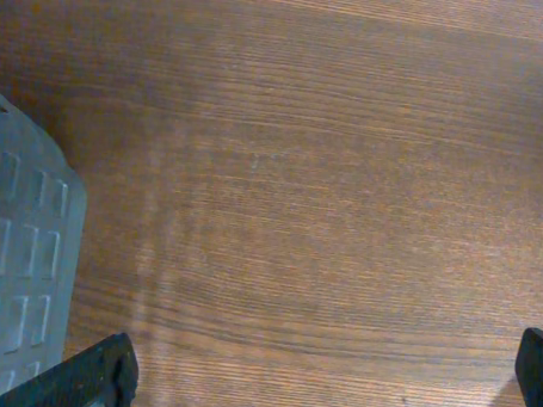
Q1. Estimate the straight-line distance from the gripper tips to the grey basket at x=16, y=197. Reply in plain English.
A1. 19.8 centimetres from the fingertips.

